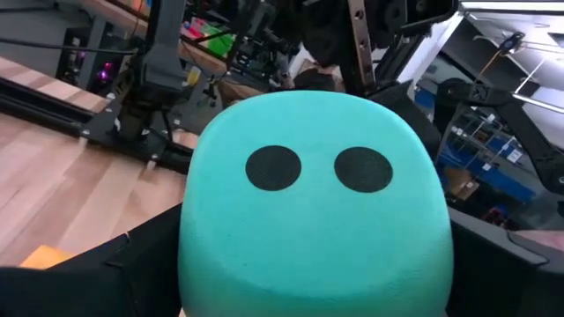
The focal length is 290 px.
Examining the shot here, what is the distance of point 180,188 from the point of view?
491 millimetres

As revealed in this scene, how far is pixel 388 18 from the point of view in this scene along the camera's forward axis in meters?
0.210

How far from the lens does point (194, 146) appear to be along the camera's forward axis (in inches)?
24.88

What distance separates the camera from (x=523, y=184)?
3.853 metres

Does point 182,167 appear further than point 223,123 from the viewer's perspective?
Yes

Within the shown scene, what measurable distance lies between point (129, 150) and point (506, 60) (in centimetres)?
639.3

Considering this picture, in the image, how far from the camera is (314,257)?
0.066 m

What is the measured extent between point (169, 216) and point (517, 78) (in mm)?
6569

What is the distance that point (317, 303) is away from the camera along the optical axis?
0.202 feet

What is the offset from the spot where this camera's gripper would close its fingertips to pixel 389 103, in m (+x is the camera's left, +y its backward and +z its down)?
(-0.069, -0.103, -0.062)

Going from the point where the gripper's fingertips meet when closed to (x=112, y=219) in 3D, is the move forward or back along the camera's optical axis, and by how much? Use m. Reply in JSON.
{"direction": "forward", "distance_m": 0.256}

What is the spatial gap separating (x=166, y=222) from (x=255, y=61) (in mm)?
2035

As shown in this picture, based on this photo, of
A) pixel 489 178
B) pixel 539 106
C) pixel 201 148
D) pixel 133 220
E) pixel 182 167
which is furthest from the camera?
pixel 539 106

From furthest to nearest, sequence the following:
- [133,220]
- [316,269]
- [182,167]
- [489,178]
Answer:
[489,178], [182,167], [133,220], [316,269]

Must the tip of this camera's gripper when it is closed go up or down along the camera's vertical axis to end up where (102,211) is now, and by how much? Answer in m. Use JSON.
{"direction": "down", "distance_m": 0.047}

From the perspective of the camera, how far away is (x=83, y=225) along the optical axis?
337 mm

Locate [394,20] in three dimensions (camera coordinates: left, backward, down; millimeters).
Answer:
(-83, -213, -106)

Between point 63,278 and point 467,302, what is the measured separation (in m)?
0.092

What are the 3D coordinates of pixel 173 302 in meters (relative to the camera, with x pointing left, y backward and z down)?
(0.031, -0.079, 0.040)

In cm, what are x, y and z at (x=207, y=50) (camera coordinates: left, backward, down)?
(46.3, -172.5, -67.2)

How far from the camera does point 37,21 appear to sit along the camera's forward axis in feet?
9.767

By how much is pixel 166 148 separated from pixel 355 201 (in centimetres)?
51.8

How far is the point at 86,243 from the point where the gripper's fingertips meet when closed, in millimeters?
322

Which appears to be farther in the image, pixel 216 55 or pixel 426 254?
pixel 216 55

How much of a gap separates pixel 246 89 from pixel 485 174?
3.989 meters

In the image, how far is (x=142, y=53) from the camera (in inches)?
16.95

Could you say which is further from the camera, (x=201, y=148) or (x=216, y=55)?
(x=216, y=55)
